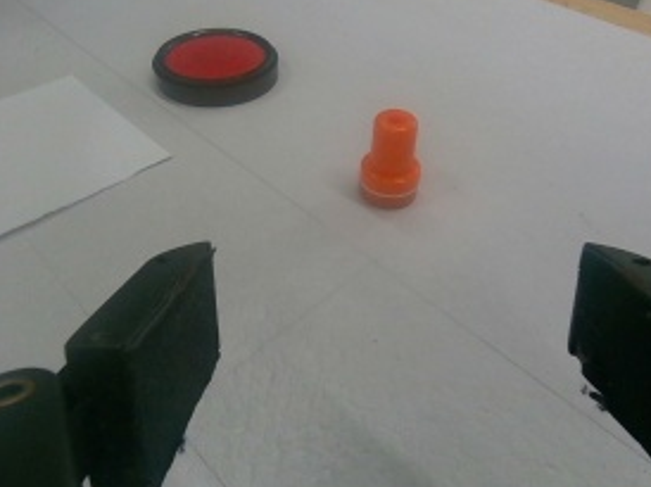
The stamp is roughly 2.2 cm across.
The estimated depth of the stamp from the camera is 21.2 cm.
The overall length of the stamp works out to 4.1 cm.
